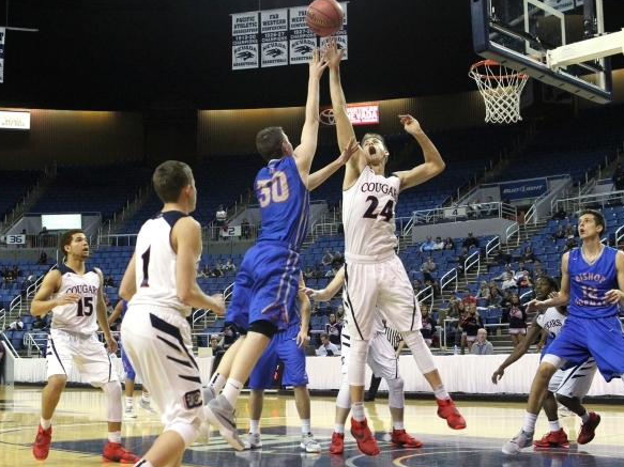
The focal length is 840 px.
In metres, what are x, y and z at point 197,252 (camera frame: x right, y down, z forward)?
(-0.67, 0.11, 4.90)

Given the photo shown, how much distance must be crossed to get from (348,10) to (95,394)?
15.8m

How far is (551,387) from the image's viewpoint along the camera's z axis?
8881mm

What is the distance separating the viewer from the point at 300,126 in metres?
39.9

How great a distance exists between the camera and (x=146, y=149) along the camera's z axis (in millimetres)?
38543

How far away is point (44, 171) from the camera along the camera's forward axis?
4028 cm

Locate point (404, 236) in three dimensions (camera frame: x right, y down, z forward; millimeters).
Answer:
(3273, 114, 29745)

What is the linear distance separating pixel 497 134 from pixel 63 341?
30.5 meters

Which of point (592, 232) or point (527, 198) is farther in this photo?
point (527, 198)

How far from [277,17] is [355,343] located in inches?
774

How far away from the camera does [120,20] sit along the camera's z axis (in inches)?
1281

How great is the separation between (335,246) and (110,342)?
20.8m

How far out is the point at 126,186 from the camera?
3894cm

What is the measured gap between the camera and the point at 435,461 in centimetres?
715

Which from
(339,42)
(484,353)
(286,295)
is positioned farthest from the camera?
(339,42)

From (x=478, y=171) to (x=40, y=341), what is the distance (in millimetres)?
18147

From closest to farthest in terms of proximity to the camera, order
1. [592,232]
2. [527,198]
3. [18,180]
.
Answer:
1. [592,232]
2. [527,198]
3. [18,180]

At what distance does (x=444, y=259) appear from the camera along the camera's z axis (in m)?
25.9

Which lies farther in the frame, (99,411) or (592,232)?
(99,411)

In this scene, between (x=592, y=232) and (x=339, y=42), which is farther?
(x=339, y=42)

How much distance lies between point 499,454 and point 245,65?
19.6 m

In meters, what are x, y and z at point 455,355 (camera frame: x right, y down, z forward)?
(2.97, 2.53, 17.32)

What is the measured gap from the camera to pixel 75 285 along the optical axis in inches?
324
